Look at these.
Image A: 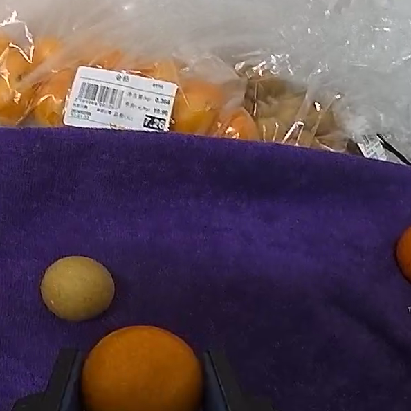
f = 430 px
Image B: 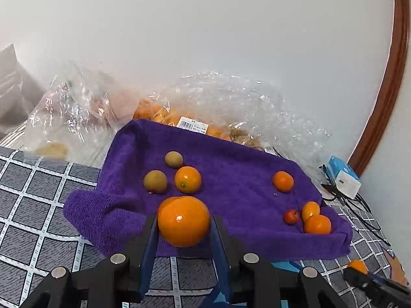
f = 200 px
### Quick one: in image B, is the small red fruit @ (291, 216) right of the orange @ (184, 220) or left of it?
Right

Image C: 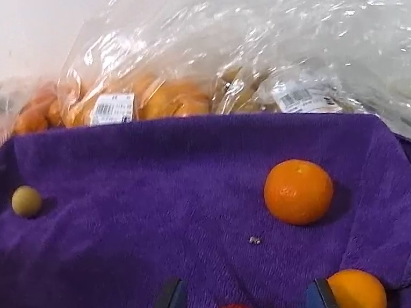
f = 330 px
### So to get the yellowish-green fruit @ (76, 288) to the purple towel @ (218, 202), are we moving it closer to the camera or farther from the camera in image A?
Farther

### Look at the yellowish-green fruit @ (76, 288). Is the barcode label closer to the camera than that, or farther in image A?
Farther

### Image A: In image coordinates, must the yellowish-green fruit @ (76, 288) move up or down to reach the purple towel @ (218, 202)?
Up

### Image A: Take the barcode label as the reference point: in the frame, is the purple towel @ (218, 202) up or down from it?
Down

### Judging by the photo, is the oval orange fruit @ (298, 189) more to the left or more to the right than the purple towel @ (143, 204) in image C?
Right

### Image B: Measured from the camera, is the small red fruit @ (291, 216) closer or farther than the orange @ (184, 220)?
Farther

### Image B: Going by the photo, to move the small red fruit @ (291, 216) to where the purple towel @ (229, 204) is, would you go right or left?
Left

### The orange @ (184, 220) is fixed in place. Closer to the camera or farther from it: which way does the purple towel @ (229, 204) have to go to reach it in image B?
Closer

